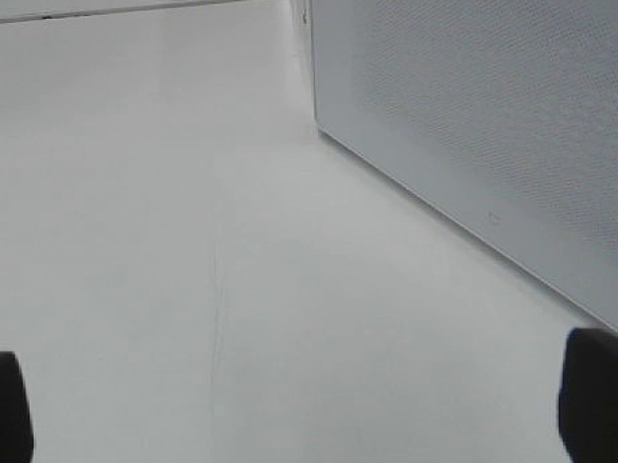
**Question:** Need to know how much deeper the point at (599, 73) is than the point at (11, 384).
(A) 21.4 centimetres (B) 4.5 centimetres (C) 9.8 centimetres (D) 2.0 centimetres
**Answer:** (A) 21.4 centimetres

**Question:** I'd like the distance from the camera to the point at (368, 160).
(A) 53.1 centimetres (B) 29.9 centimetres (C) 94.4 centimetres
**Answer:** (A) 53.1 centimetres

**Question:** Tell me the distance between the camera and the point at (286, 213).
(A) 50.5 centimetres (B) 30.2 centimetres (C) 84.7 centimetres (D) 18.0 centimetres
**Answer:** (A) 50.5 centimetres

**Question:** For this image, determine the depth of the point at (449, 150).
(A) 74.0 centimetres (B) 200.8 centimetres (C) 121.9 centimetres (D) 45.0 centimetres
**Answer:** (D) 45.0 centimetres

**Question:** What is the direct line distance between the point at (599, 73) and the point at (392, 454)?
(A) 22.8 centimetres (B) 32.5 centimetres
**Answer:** (A) 22.8 centimetres

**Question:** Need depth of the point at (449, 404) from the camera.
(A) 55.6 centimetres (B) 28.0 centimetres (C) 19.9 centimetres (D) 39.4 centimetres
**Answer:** (D) 39.4 centimetres

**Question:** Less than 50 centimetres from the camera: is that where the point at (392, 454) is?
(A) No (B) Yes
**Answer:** (B) Yes

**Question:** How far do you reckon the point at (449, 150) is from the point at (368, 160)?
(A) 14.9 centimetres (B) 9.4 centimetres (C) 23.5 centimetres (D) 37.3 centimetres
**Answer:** (B) 9.4 centimetres

